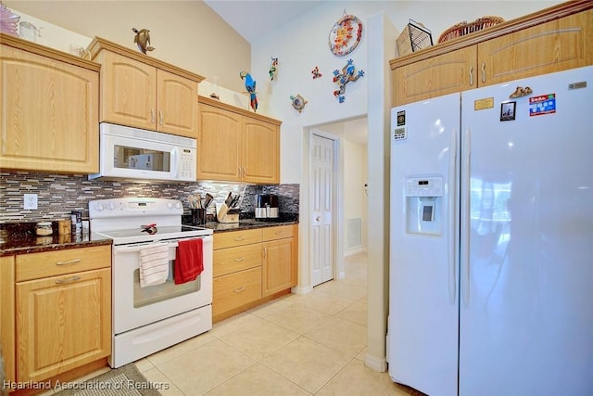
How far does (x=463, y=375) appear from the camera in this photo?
4.58 feet

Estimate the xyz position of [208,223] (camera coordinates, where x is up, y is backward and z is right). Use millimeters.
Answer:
(-292, -3008, -1022)

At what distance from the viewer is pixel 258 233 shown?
2.88 m

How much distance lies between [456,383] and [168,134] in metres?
2.76

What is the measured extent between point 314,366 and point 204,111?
2.54m

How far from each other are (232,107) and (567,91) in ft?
8.88

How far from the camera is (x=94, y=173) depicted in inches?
81.5

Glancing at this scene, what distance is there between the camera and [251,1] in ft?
10.4

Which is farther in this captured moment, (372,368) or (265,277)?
(265,277)

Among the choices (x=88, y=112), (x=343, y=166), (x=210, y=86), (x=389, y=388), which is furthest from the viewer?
(x=343, y=166)

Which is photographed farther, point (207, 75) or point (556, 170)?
point (207, 75)

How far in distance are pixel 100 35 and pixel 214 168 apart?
156 centimetres

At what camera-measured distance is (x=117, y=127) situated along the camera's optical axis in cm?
204

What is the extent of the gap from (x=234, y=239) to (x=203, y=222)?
1.66 feet

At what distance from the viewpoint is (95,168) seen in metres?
1.99

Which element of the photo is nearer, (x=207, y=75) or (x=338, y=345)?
(x=338, y=345)

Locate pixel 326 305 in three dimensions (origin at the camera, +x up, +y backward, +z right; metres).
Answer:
(-1.25, -3.00, 0.35)

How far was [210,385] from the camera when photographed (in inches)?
66.2

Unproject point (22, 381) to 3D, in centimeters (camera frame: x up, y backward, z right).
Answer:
(-106, -150, -159)

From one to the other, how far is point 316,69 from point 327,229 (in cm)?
216

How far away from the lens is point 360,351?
2.08 m

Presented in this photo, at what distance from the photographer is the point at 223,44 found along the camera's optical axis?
136 inches

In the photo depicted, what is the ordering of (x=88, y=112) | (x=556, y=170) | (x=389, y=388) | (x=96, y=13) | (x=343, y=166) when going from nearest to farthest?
(x=556, y=170) < (x=389, y=388) < (x=88, y=112) < (x=96, y=13) < (x=343, y=166)
